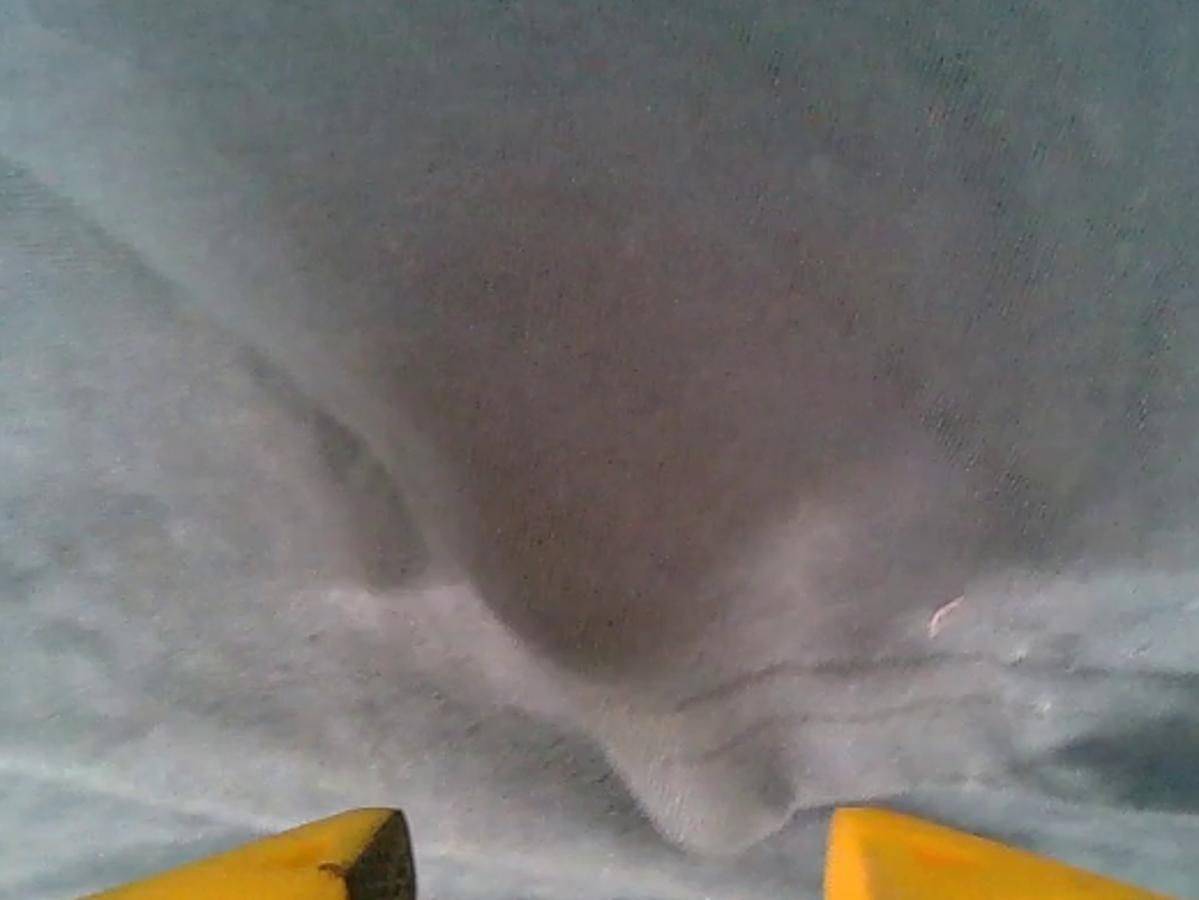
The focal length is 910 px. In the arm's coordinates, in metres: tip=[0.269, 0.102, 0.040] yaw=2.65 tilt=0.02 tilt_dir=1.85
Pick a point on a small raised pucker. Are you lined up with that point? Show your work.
Small raised pucker: pixel (695, 801)
Where the gripper would land: (613, 669)
Error right in the image: about 0.012 m
Error up in the image: about -0.024 m
Image right, in the arm's axes = (cos(yaw), sin(yaw)) = (cos(2.65), sin(2.65)) = (-0.882, 0.472)
Image up, in the arm's axes = (-sin(yaw), cos(yaw)) = (-0.472, -0.882)
Move = error right * image right + error up * image up = 0.012 * (-0.882, 0.472) + (-0.024) * (-0.472, -0.882) = (0.001, 0.027) m
Goal = tip + move = (0.269, 0.102) + (0.001, 0.027) = (0.270, 0.129) m
Length of the move = sqrt(0.001^2 + 0.027^2) = 0.027 m
Lined up (within 0.02 m)? 0.027 >= 0.02, so no
